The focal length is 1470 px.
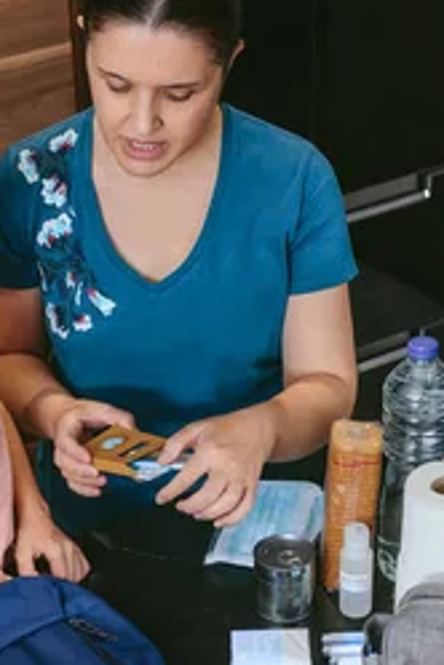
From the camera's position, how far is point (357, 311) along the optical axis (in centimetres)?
320

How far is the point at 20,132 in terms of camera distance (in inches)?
104

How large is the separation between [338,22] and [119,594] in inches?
66.5

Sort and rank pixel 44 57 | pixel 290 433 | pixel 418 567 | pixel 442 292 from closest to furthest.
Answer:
pixel 418 567, pixel 290 433, pixel 44 57, pixel 442 292

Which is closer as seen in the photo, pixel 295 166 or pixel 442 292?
pixel 295 166

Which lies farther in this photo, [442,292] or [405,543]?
[442,292]

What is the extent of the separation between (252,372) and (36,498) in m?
0.33

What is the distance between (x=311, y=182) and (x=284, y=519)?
0.42 metres

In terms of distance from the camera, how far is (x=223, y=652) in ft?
4.47

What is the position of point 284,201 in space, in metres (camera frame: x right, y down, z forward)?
(0.07, -0.15, 1.73)

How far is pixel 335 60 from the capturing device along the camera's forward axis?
2.91m

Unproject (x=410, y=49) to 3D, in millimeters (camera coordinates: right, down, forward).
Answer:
(370, -558, 3019)

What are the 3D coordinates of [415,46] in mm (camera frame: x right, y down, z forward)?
(381, -564, 3024)

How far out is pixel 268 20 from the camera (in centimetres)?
283

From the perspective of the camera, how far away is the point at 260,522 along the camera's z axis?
1535 millimetres

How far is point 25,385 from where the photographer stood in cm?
171

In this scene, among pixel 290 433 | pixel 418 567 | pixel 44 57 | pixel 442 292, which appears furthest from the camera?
pixel 442 292

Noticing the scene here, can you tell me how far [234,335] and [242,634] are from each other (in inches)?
20.2

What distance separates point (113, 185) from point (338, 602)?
1.90 ft

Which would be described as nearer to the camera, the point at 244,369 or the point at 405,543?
the point at 405,543

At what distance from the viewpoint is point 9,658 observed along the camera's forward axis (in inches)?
47.7

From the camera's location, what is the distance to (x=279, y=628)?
54.5 inches

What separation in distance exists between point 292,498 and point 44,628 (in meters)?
0.39
